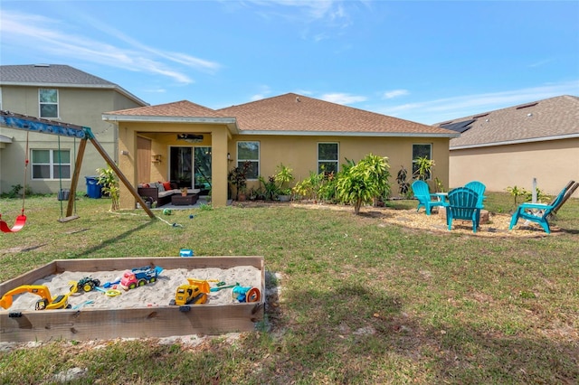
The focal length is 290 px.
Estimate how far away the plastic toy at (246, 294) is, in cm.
292.8
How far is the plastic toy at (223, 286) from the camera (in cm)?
340.2
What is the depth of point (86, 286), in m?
3.289
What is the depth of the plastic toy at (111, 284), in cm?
345.0
